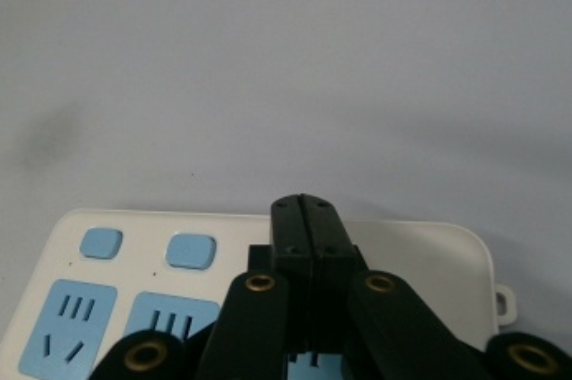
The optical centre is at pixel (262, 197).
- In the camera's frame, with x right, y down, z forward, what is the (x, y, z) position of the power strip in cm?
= [-4.5, 2.6, 13.0]
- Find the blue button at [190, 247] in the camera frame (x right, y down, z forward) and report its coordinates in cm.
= [-2.5, 1.7, 12.5]
